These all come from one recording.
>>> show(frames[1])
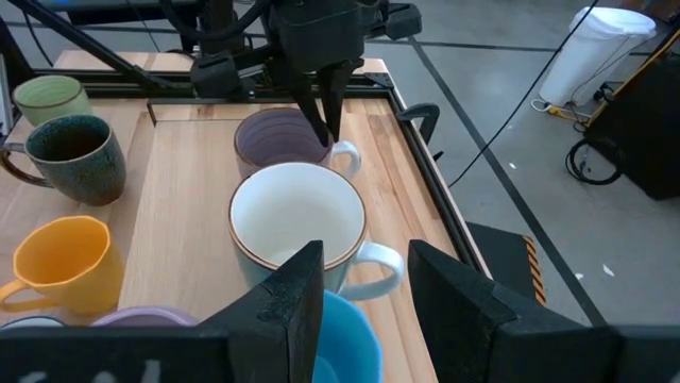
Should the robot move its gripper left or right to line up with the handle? left
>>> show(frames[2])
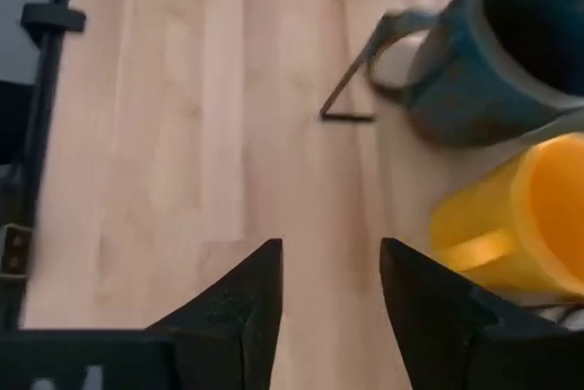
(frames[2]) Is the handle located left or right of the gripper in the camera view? right
